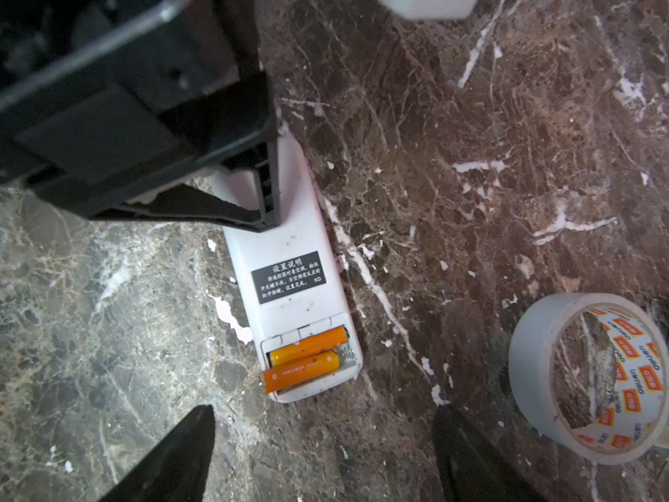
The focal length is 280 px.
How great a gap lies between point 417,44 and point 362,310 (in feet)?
0.57

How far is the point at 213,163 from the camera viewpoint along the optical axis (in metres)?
0.07

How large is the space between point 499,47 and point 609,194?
0.421 ft

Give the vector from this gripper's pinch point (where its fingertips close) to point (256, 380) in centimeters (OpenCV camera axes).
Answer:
(-3.9, 1.6, 6.5)

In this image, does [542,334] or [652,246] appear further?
[652,246]

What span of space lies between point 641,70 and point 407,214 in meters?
0.23

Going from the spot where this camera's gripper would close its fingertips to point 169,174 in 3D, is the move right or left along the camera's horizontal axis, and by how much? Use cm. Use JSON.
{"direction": "left", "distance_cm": 3.8}

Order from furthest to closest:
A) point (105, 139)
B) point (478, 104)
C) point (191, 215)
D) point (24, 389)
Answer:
point (478, 104), point (24, 389), point (191, 215), point (105, 139)

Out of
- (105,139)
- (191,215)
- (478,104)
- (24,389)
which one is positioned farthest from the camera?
(478,104)

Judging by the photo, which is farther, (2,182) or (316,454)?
(316,454)

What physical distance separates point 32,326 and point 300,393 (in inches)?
5.76

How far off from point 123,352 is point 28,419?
0.05 m

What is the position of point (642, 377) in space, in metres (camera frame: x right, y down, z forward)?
(0.197, 0.076, 0.187)

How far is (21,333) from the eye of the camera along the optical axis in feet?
0.46

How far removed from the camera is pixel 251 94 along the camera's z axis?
75mm

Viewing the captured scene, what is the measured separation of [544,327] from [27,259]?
0.29 meters

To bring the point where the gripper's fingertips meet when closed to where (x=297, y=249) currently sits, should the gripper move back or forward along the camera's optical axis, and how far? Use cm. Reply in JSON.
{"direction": "forward", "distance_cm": 5.9}

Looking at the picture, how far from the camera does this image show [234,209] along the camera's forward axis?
0.423 ft

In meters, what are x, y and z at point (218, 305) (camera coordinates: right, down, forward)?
(-0.067, 0.030, 0.158)

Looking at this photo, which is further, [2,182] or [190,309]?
[190,309]

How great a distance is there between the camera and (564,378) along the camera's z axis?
193 mm

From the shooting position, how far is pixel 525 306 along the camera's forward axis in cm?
19.4

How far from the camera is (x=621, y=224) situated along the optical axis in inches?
8.49

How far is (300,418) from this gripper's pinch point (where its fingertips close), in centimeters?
7.8

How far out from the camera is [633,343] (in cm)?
19.0

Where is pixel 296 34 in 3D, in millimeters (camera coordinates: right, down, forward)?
(-25, -131, 186)

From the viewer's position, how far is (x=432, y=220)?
0.619 ft
